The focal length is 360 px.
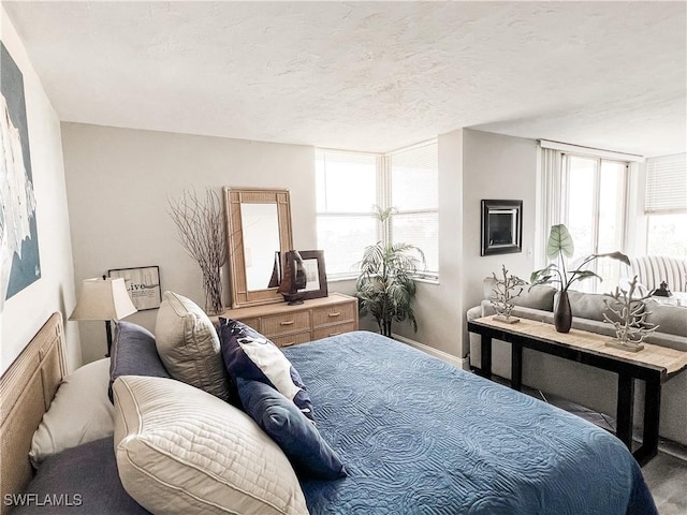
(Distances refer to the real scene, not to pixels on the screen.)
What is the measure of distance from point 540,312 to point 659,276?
340 centimetres

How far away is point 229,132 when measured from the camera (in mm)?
3459

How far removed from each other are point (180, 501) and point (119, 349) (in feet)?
2.82

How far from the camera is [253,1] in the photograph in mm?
1464

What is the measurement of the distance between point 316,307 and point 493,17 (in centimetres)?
275

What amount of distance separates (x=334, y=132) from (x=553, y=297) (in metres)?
2.50

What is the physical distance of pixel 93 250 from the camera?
10.2ft

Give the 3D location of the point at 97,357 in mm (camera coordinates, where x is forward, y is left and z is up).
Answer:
(3141, 2130, -868)

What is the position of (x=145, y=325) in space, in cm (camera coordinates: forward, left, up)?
(334, 182, -63)

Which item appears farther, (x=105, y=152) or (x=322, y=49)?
(x=105, y=152)

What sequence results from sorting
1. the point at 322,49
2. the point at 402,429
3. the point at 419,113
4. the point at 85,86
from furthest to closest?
the point at 419,113
the point at 85,86
the point at 322,49
the point at 402,429

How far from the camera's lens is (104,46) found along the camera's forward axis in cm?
178

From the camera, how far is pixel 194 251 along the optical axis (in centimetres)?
353

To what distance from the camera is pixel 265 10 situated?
153 cm

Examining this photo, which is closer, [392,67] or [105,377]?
[105,377]

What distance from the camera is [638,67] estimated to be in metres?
2.24

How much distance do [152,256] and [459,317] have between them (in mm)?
3084

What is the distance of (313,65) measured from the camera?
208 centimetres

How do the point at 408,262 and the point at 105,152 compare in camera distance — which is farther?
the point at 408,262

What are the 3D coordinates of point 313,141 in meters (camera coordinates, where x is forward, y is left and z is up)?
(3.93, 0.32, 1.26)

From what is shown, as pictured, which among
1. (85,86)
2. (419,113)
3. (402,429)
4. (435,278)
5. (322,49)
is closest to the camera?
(402,429)

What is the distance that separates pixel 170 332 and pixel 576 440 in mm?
1653

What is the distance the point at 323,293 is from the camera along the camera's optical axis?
399cm
